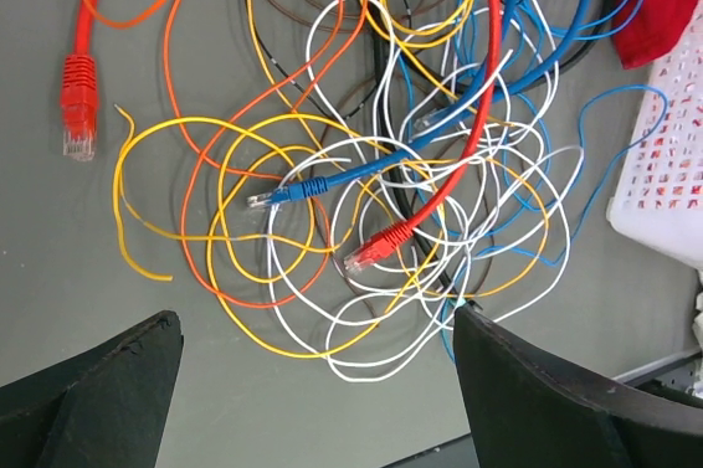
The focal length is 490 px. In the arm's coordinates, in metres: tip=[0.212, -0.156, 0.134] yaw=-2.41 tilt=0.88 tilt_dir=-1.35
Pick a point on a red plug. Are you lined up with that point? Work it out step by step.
Red plug: at (80, 93)
Spot straight below the gripper: (199, 270)
Offset right in the picture: about -0.053 m
Offset up in the picture: about 0.081 m
Picture right, in the arm's axes = (cos(yaw), sin(yaw)) = (cos(-2.41), sin(-2.41)) = (-0.744, -0.668)
Picture up, in the arm's axes = (-sin(yaw), cos(yaw)) = (0.668, -0.744)
Move = offset right * picture right + offset up * picture up = -0.053 * (-0.744, -0.668) + 0.081 * (0.668, -0.744) = (0.094, -0.025) m
New position = tip + move = (0.212, -0.156) + (0.094, -0.025) = (0.306, -0.181) m
Distance to move = sqrt(0.094^2 + (-0.025)^2) = 0.097 m
Lined up (within 0.02 m)? 0.097 >= 0.02, so no
